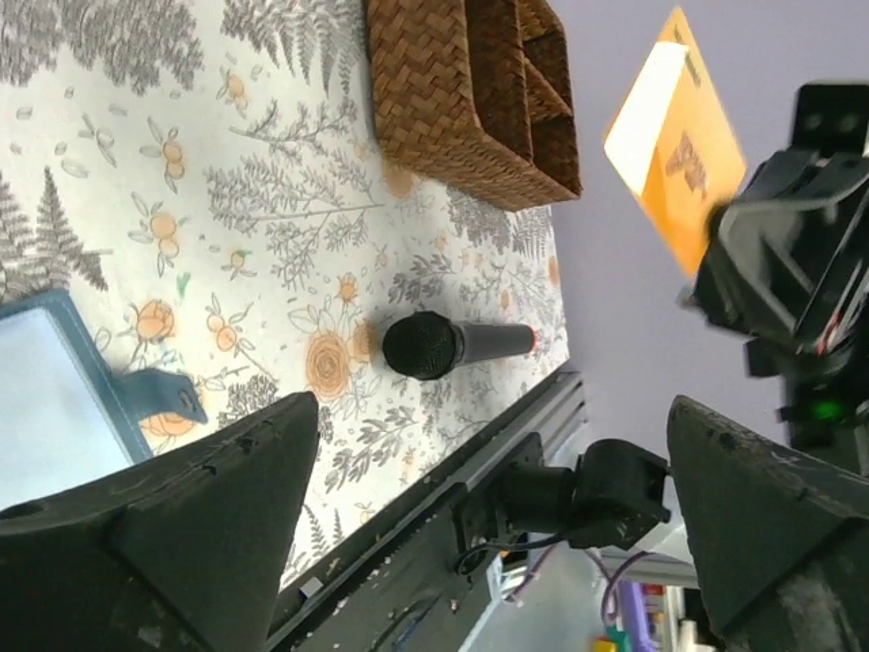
end effector tip to the basket at (466, 57) distance (centimetres) = 31
left or right the card holder at (30, 414) = left
